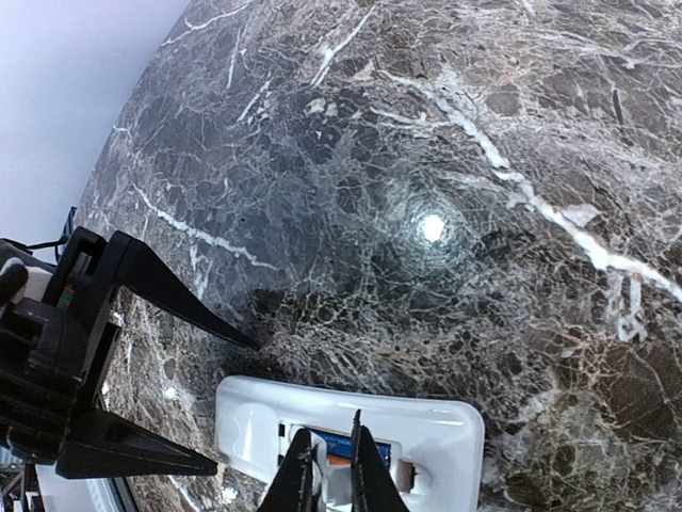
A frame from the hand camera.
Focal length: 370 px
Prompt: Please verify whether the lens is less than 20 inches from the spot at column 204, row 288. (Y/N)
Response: Y

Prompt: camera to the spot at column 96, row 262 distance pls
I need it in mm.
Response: about 137 millimetres

